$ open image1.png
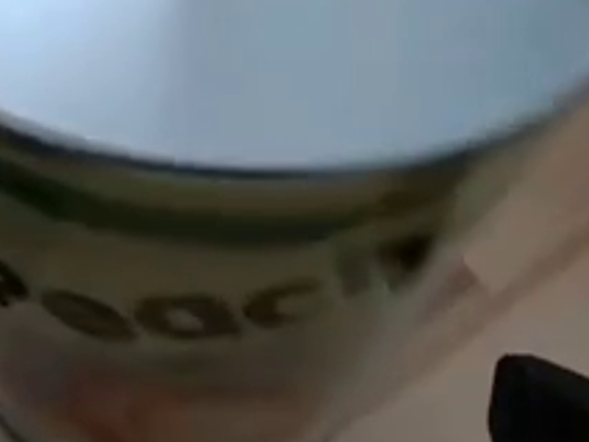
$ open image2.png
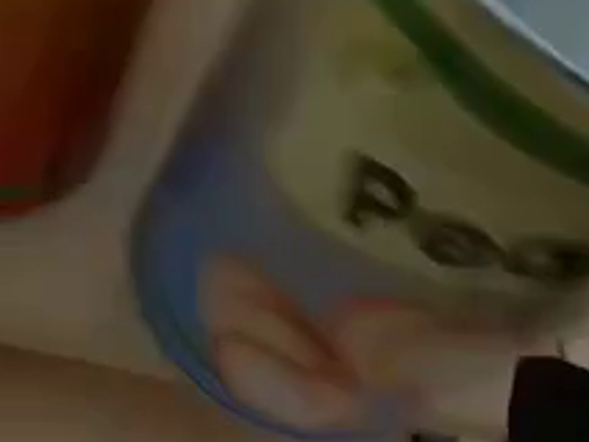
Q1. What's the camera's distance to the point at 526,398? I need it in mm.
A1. 111 mm

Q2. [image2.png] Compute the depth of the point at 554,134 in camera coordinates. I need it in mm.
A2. 86 mm

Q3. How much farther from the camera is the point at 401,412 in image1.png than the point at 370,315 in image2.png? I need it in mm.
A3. 31 mm

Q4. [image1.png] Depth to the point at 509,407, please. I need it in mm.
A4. 110 mm

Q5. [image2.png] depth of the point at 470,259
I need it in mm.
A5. 102 mm

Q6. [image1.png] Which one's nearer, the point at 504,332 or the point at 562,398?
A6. The point at 562,398

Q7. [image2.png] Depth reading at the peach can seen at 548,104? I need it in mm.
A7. 84 mm

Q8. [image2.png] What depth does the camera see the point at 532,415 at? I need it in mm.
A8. 109 mm

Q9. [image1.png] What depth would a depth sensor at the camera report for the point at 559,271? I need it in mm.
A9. 165 mm

